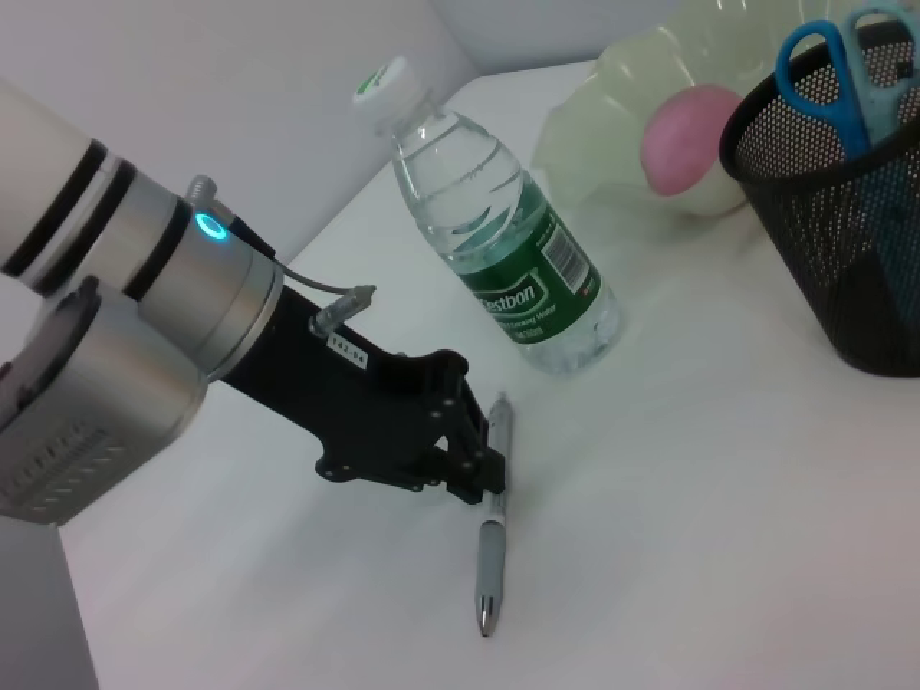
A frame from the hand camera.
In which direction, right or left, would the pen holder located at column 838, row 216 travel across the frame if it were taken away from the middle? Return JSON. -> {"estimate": "right"}
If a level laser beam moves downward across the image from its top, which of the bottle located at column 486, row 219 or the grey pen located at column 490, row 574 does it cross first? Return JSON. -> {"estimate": "the bottle"}
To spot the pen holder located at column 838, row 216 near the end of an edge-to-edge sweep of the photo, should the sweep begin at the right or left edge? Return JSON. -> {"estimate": "left"}
